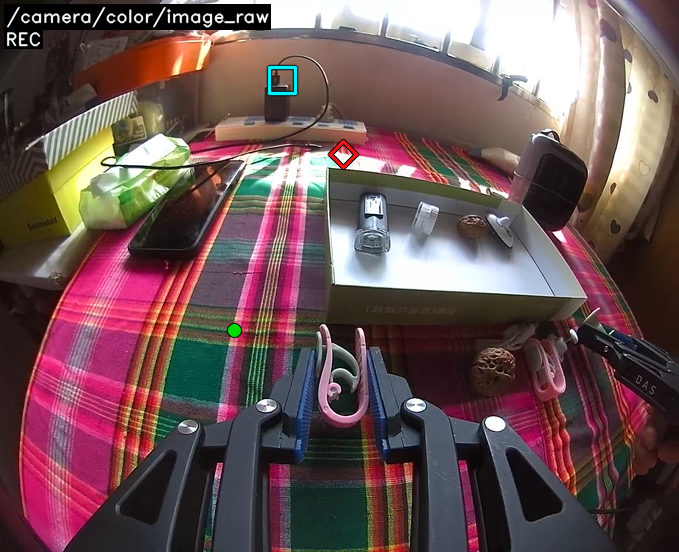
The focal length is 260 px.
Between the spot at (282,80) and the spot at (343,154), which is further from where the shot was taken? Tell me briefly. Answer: The farther one is the spot at (282,80).
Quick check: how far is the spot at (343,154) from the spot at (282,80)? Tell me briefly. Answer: Around 11.3in.
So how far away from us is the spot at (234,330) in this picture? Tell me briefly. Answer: 5.9in, roughly.
